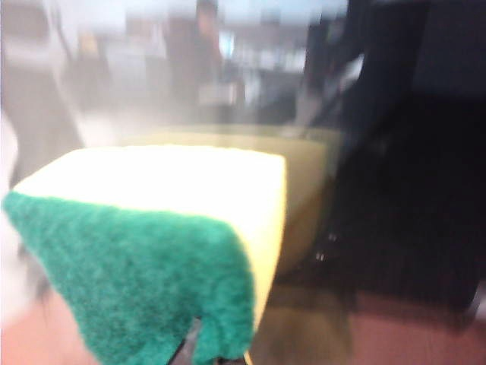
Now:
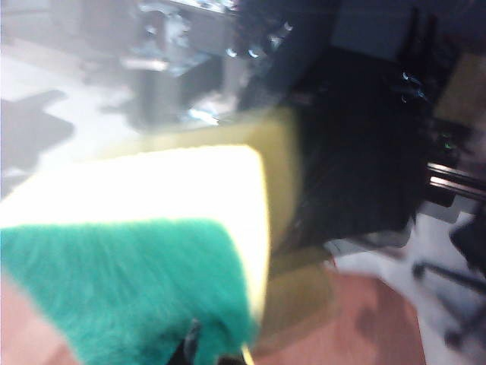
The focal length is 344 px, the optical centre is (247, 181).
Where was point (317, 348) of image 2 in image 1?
out of view
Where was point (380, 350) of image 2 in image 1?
out of view
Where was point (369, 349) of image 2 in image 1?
out of view
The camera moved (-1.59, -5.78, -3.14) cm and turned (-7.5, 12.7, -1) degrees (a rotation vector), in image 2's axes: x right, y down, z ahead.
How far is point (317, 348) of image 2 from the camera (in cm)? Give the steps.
Same point in image 1: out of view, so can't triangulate
Estimated depth ≈ 56.3 cm
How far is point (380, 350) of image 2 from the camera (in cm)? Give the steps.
Same point in image 1: out of view, so can't triangulate
Estimated depth ≈ 58.2 cm
